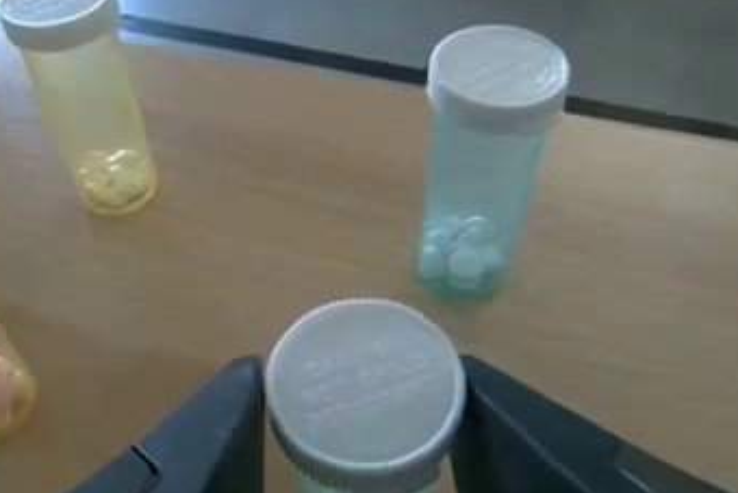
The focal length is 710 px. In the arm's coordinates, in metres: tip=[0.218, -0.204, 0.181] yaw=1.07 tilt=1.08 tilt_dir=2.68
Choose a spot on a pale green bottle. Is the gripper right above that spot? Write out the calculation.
Pale green bottle: pixel (363, 441)
Spot straight below the gripper: (366, 383)
Offset right in the picture ≈ -0.002 m
Offset up in the picture ≈ -0.018 m
Picture right, in the arm's axes = (cos(yaw), sin(yaw)) = (cos(1.07), sin(1.07)) = (0.480, 0.877)
Picture up, in the arm's axes = (-sin(yaw), cos(yaw)) = (-0.877, 0.480)
Move = offset right × picture right + offset up × picture up = -0.002 × (0.480, 0.877) + (-0.018) × (-0.877, 0.480) = (0.015, -0.010) m
Goal = tip + move = (0.218, -0.204) + (0.015, -0.010) = (0.233, -0.214) m
Distance to move = √(0.015² + (-0.010)²) = 0.018 m
Lined up (within 0.02 m)? 0.018 < 0.02, so yes
